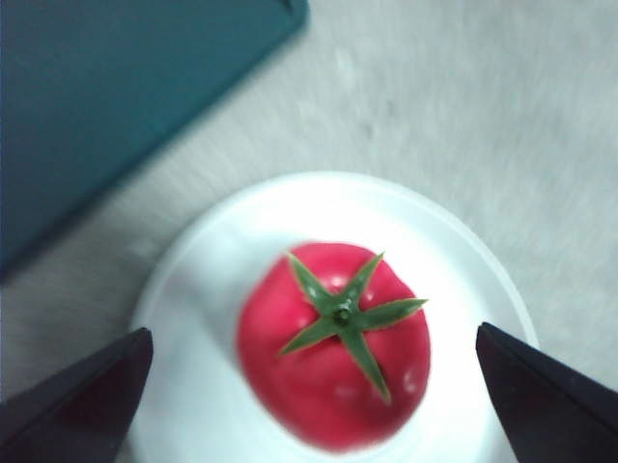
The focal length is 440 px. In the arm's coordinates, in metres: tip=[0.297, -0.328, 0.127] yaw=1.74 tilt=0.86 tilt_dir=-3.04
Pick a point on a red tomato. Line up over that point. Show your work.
Red tomato: pixel (314, 388)
Where the gripper would land: (313, 358)
Gap right in the picture ≈ 0.001 m
Gap up in the picture ≈ -0.008 m
Picture right, in the arm's axes = (cos(yaw), sin(yaw)) = (cos(1.74), sin(1.74)) = (-0.168, 0.986)
Picture up, in the arm's axes = (-sin(yaw), cos(yaw)) = (-0.986, -0.168)
Move = gap right × picture right + gap up × picture up = 0.001 × (-0.168, 0.986) + (-0.008) × (-0.986, -0.168) = (0.008, 0.002) m
Target = tip + move = (0.297, -0.328) + (0.008, 0.002) = (0.305, -0.326) m
Length of the move = √(0.008² + 0.002²) = 0.008 m
Already lined up (within 0.02 m)? 0.008 < 0.02, so yes
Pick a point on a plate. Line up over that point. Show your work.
Plate: pixel (200, 414)
Where the gripper would land: (313, 358)
Gap right in the picture ≈ -0.046 m
Gap up in the picture ≈ -0.009 m
Picture right, in the arm's axes = (cos(yaw), sin(yaw)) = (cos(1.74), sin(1.74)) = (-0.168, 0.986)
Picture up, in the arm's axes = (-sin(yaw), cos(yaw)) = (-0.986, -0.168)
Move = gap right × picture right + gap up × picture up = -0.046 × (-0.168, 0.986) + (-0.009) × (-0.986, -0.168) = (0.017, -0.044) m
Target = tip + move = (0.297, -0.328) + (0.017, -0.044) = (0.314, -0.372) m
Length of the move = √(0.017² + (-0.044)²) = 0.047 m
Already lined up (within 0.02 m)? 0.047 ≥ 0.02, so no
